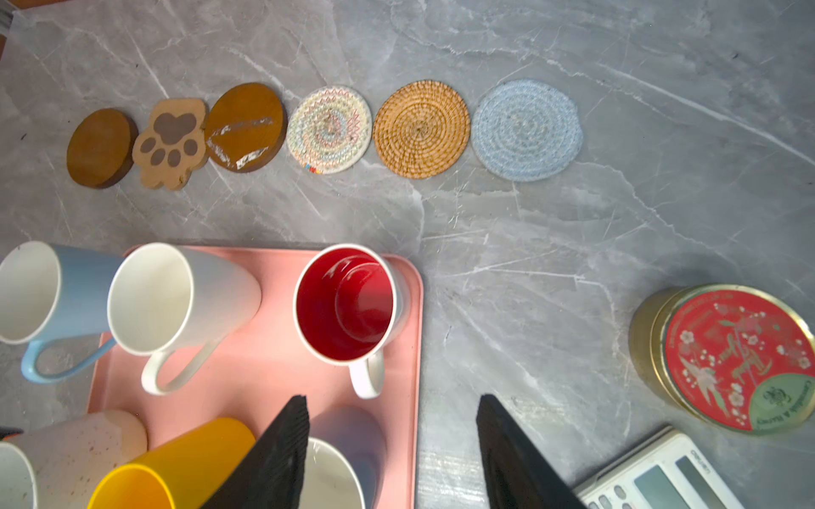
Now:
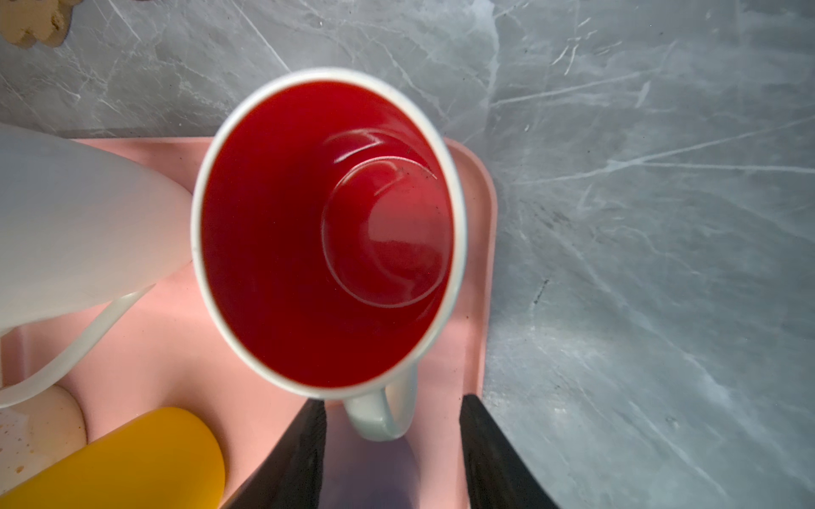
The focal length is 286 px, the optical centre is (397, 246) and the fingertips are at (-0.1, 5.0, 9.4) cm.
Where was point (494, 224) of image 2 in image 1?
[422, 297]
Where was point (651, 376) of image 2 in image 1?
[502, 375]
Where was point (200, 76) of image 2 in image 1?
[268, 214]
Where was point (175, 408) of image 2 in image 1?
[227, 417]
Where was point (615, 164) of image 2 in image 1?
[477, 269]
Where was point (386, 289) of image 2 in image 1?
[364, 332]
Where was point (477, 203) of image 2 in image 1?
[415, 286]
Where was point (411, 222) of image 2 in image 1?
[382, 296]
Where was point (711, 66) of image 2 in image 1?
[511, 229]
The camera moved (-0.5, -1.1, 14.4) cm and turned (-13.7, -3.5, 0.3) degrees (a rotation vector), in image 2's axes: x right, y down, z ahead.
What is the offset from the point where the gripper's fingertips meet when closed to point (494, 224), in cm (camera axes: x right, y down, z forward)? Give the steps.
In image 1: (422, 297)
Lens distortion: small
With the camera's turn undone = (422, 297) rotated by (13.7, 3.5, -0.3) degrees = (439, 228)
Parallax in x = 439 - 494 = -55 px
Pixels from centre = 439 - 397 = 42 px
Depth = (focal length * move right - pixels from centre * move ahead) / parallax = (286 * (-0.5) - 42 * 14.4) / (-55) = (-143 - 604.8) / (-55) = -747.8 / (-55) = 13.6 cm
Right of the camera = (x - centre x) * depth / focal length = (494 - 397) * 13.6 / 286 = 4.6 cm
Down from the camera = (y - centre y) * depth / focal length = (224 - 246) * 13.6 / 286 = -1.0 cm
Offset = (right, down, depth) - fingertips = (4.6, -1.0, 13.6) - (-0.1, 5.0, 9.4) = (4.7, -6.0, 4.2) cm
Between the fingers? no
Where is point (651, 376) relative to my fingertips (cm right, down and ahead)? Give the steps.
In image 1: (502, 375)
Lens distortion: small
With the camera's turn undone = (502, 375) rotated by (13.7, 3.5, -0.3) degrees = (514, 301)
Parallax in x = 514 - 651 = -137 px
Pixels from centre = 514 - 397 = 117 px
Depth = (focal length * move right - pixels from centre * move ahead) / parallax = (286 * (-0.5) - 117 * 14.4) / (-137) = (-143 - 1684.8) / (-137) = -1827.8 / (-137) = 13.3 cm
Right of the camera: about 11.8 cm
Down from the camera: about 5.7 cm
Offset = (right, down, depth) - fingertips = (11.8, 5.7, 13.3) - (-0.1, 5.0, 9.4) = (11.9, 0.7, 3.9) cm
Between the fingers? no
